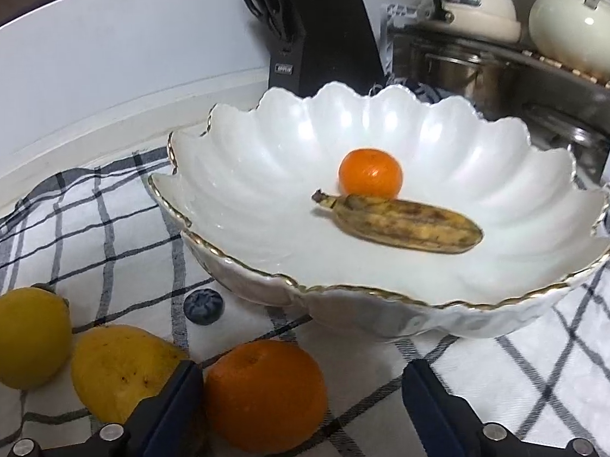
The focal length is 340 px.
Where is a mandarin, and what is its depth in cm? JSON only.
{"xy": [371, 173], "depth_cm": 21.7}
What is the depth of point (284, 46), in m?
0.37
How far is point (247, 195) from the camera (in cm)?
24.0
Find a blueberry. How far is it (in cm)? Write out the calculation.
Location: (203, 306)
Endpoints: (195, 290), (212, 324)
Apparent size = √((212 - 195)² + (324 - 290)²) = 38 px
True size ≈ 2.0 cm
Depth = focal length · true size / apparent size = 340 · 2.0 / 38 = 17.9 cm
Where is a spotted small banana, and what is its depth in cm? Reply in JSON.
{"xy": [406, 224], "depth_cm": 18.6}
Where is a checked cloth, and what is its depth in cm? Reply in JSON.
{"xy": [569, 390], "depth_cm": 12.9}
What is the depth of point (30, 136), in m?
0.32
